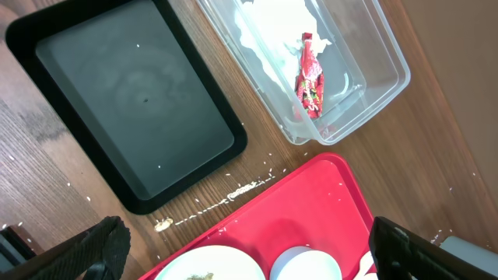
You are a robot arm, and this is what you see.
Input: how much do we shift the wrist sideways to center the fingers on the black tray at (125, 82)
Output: 17.2cm left
Input: In the left-right direction, how far is the red tray at (310, 212) from the fingers?
Output: 10.6cm right
Input: How far must the jaws travel forward to reach the level of the red tray at (310, 212)?
Output: 26.6cm
